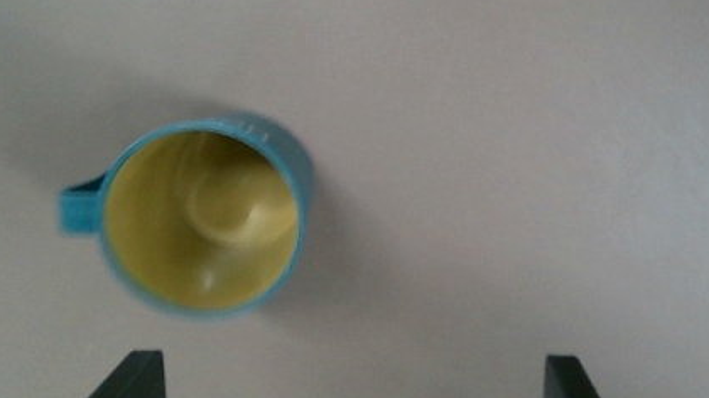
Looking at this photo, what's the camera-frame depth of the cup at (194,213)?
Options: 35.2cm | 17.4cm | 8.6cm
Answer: 35.2cm
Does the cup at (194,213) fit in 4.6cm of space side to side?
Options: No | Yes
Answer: No
